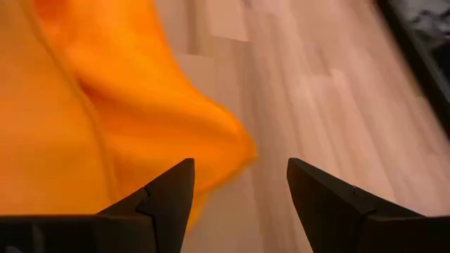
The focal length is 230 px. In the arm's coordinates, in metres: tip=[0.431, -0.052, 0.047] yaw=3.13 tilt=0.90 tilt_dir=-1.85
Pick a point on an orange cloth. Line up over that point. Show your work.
Orange cloth: at (163, 126)
Where the gripper would land: (213, 191)
Gap right in the picture: about -0.039 m
Gap up in the picture: about 0.035 m
Picture right, in the arm's axes = (cos(yaw), sin(yaw)) = (cos(3.13), sin(3.13)) = (-1.000, 0.012)
Picture up, in the arm's axes = (-sin(yaw), cos(yaw)) = (-0.012, -1.000)
Move = gap right * picture right + gap up * picture up = -0.039 * (-1.000, 0.012) + 0.035 * (-0.012, -1.000) = (0.039, -0.035) m
Target = tip + move = (0.431, -0.052) + (0.039, -0.035) = (0.470, -0.087) m
Distance to move = sqrt(0.039^2 + (-0.035)^2) = 0.052 m
Lined up to begin with (within 0.02 m)? 0.052 >= 0.02, so no
